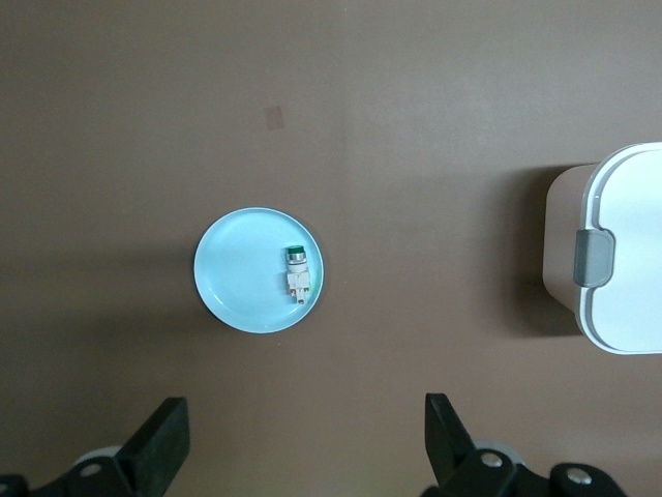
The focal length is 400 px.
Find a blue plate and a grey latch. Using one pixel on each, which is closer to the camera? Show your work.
Blue plate: pixel (240, 266), depth ≈ 58.2 cm
Grey latch: pixel (594, 249), depth ≈ 43.2 cm
Compare the depths: 43.2 < 58.2
Closer: grey latch
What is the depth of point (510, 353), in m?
0.619
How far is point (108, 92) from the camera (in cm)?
53.9
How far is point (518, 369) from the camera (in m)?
0.624
